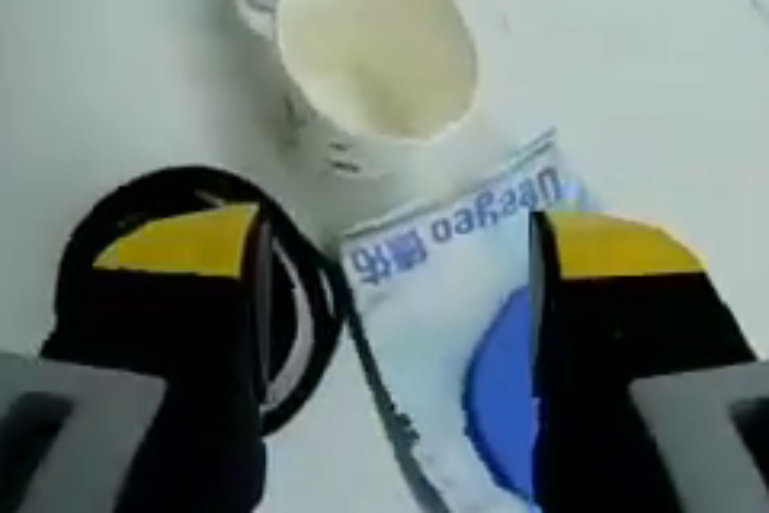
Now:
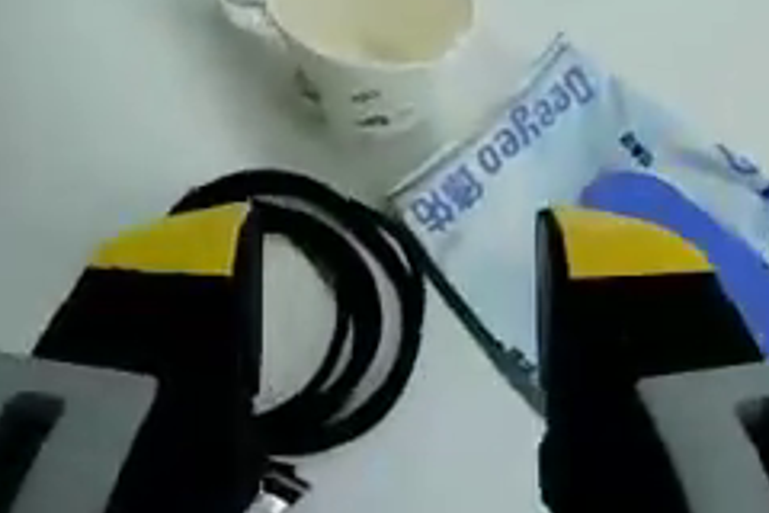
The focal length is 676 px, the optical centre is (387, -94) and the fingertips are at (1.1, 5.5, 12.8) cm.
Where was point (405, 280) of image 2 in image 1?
[325, 323]
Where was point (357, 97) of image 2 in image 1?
[334, 145]
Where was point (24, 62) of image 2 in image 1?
out of view
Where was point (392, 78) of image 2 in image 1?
[374, 142]
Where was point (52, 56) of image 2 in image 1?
out of view
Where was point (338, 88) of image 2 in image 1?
[319, 129]
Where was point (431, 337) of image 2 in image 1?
[330, 383]
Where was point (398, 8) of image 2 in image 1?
[401, 72]
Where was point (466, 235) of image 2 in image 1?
[396, 294]
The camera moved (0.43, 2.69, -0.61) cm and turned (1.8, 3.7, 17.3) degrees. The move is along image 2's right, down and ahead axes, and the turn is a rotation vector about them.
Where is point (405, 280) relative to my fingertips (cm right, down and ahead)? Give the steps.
In image 1: (325, 323)
Lens distortion: too large to triangulate
Depth ≈ 21.9 cm
Right of the camera ≈ 0.6 cm
Down from the camera ≈ 13.6 cm
Offset = (right, down, depth) − fingertips = (0.6, 13.6, 21.9) − (1.1, 5.5, 12.8) = (-0.5, 8.1, 9.1) cm
Between the fingers? no
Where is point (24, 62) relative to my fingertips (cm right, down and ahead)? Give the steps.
In image 1: out of view, so can't triangulate
Depth ≈ 28.8 cm
Right of the camera ≈ -17.7 cm
Down from the camera ≈ 7.6 cm
Offset = (right, down, depth) − fingertips = (-17.7, 7.6, 28.8) − (1.1, 5.5, 12.8) = (-18.8, 2.1, 16.0) cm
Between the fingers? no
